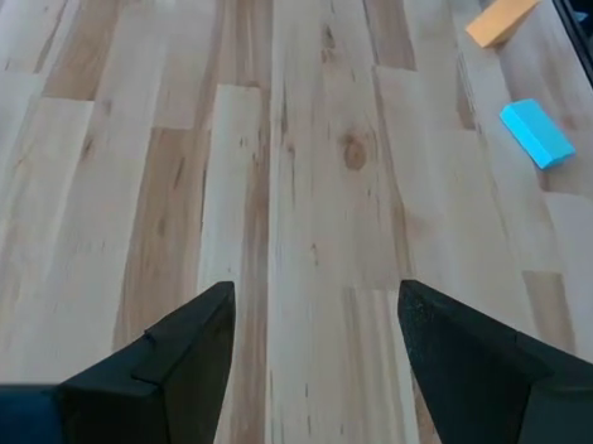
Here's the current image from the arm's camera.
The longest visible dimension of the block at (533, 128) is 6.3 centimeters.
The photo places the block at (533, 128) at a depth of 34.0 centimeters.
From the image, the width of the block at (533, 128) is estimated at 3.3 centimeters.
